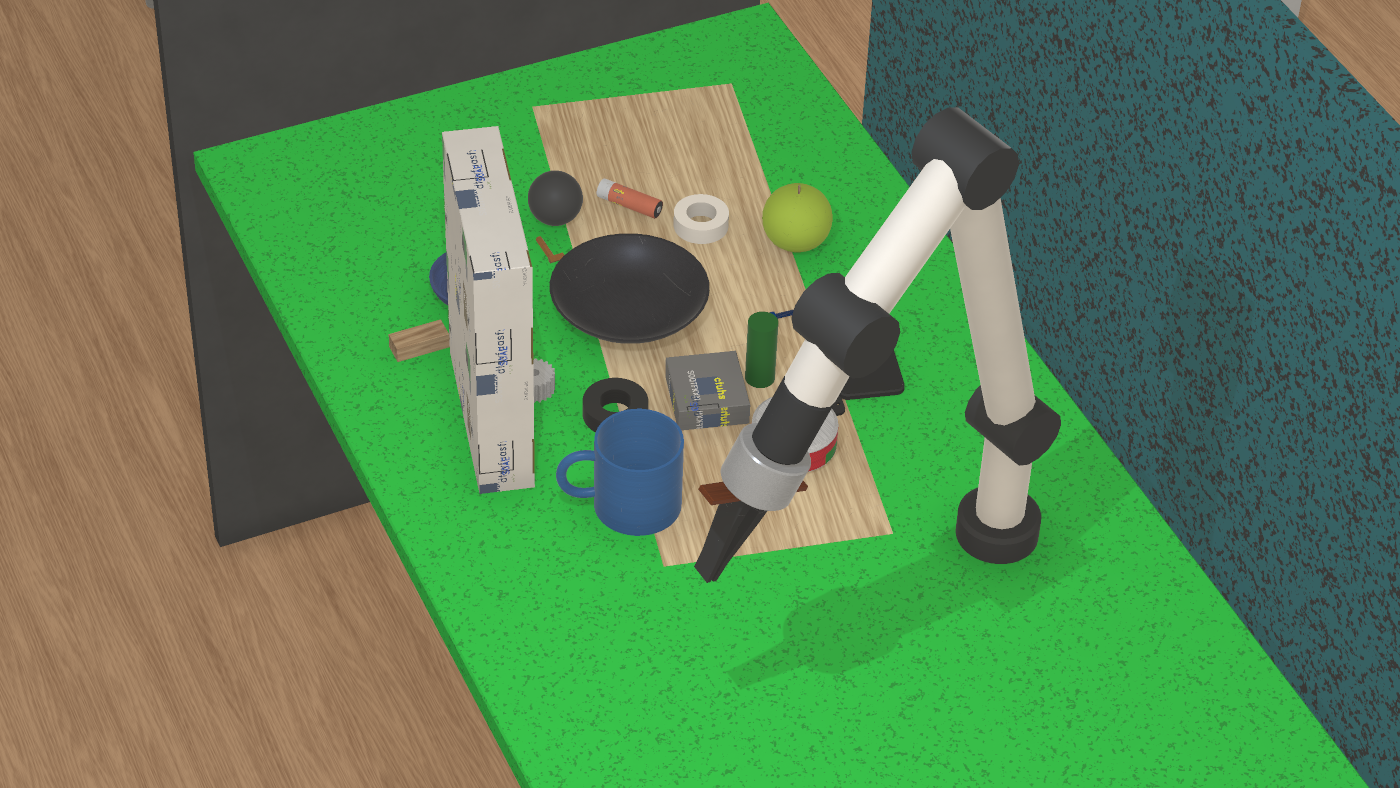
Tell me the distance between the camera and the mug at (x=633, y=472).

10 feet from the camera.

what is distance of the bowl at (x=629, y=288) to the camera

11 feet.

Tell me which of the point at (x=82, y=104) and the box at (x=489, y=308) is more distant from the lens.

The point at (x=82, y=104) is more distant.

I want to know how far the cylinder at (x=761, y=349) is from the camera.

Its depth is about 10 feet.

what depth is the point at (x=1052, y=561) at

Looks like 10 feet.

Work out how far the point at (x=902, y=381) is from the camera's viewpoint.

Roughly 10 feet from the viewpoint.

